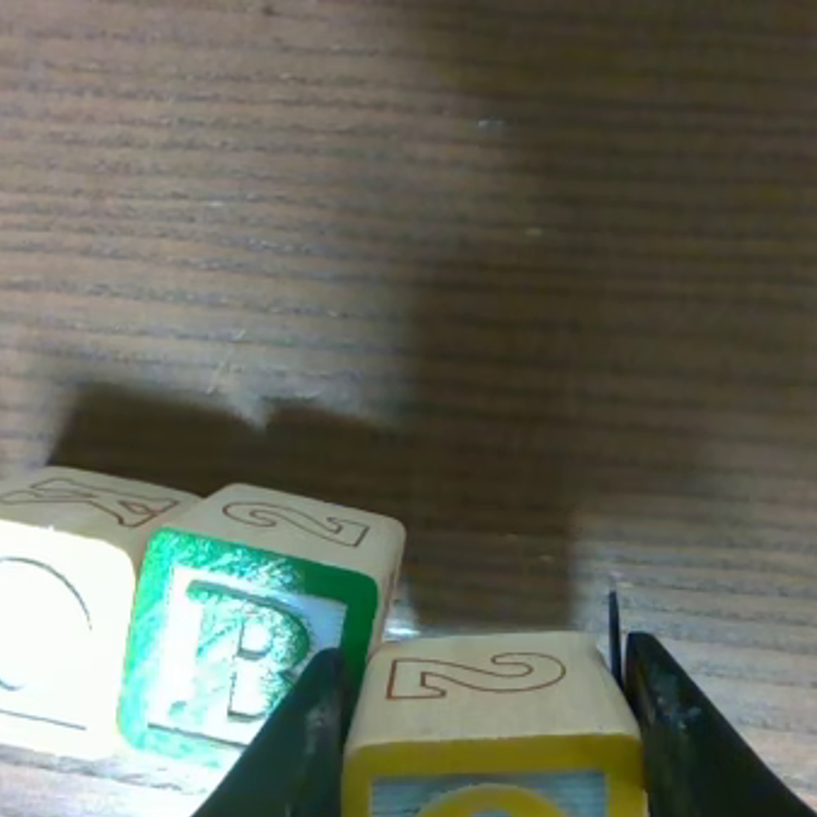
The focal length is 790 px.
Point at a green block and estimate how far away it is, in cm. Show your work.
Location: (245, 607)
Endpoints: (218, 764), (269, 552)
Size in pixels = √((269 - 218)² + (764 - 552)²) = 218 px
Actual size ≈ 2.9 cm
Distance from the camera = focal length · actual size / size in pixels = 790 · 2.9 / 218 = 10.5 cm
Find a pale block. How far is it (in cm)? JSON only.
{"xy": [25, 547], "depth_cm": 9.9}
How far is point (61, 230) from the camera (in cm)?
12.4
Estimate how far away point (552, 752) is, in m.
0.072
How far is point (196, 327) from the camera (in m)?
0.125
